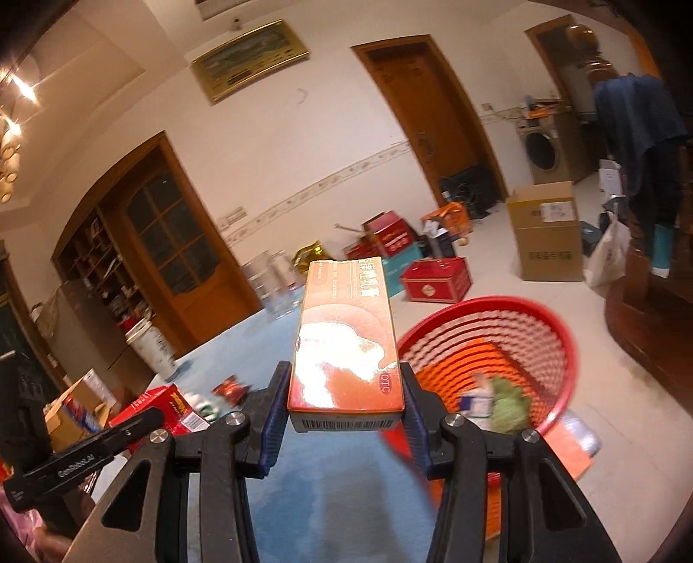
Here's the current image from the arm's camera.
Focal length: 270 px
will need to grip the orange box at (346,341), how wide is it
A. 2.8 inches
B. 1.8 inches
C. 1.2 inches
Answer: B.
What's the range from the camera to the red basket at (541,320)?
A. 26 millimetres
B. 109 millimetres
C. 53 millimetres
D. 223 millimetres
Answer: D.
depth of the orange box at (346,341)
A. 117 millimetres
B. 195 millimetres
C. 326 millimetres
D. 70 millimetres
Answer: A.
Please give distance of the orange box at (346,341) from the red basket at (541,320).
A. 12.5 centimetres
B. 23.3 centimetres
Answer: B.
